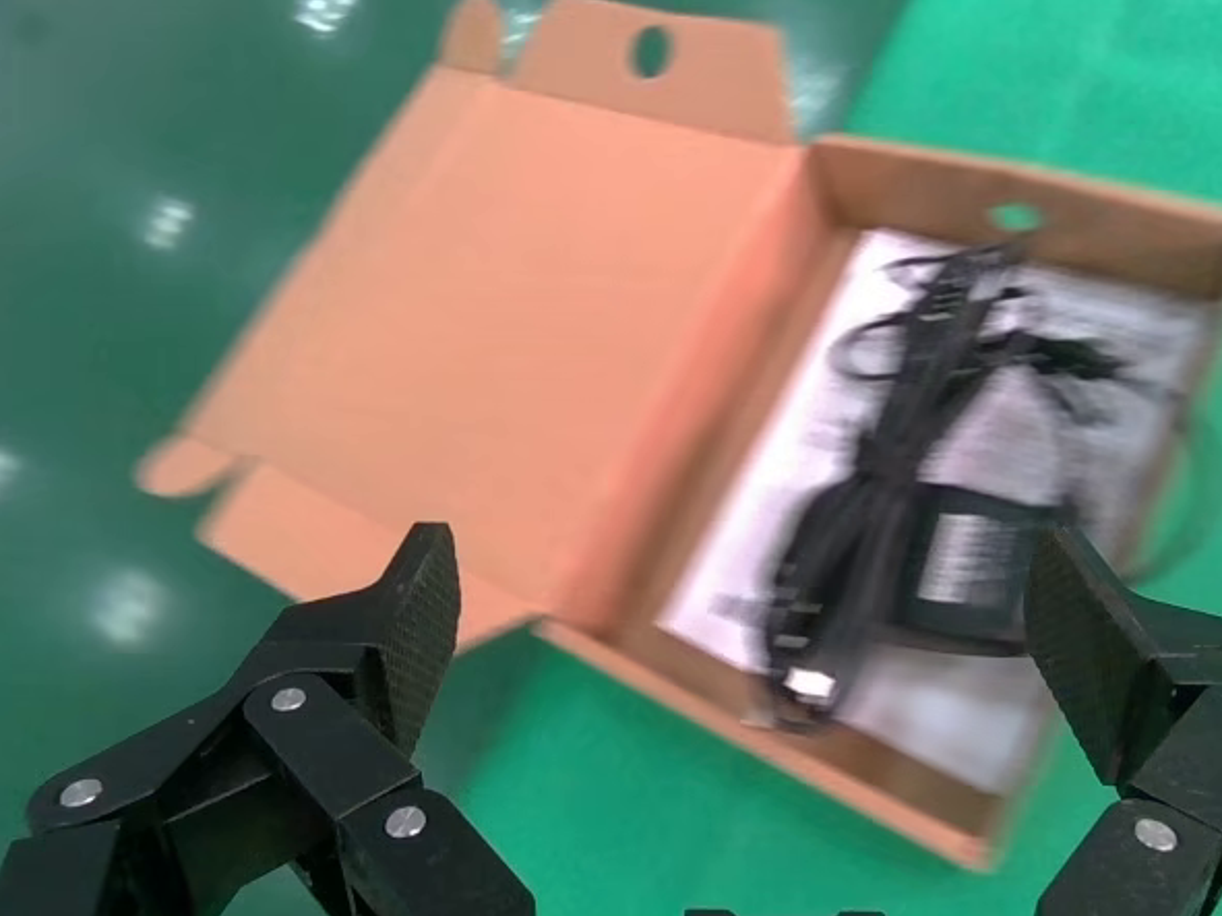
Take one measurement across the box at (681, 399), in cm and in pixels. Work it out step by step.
True size ≈ 22.9 cm
Opposite edges: (579, 656), (790, 128)
Apparent size = √((790 − 579)² + (656 − 128)²) = 569 px
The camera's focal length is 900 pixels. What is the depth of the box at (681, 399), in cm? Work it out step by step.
Distance = focal length × true size ÷ apparent size = 900 × 22.9 ÷ 569 = 36.2 cm
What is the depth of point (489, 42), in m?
0.447
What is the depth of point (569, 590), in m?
0.339
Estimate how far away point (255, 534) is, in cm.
37.8
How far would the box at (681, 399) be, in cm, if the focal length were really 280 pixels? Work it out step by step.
Distance = focal length × true size ÷ apparent size = 280 × 22.9 ÷ 569 = 11.3 cm
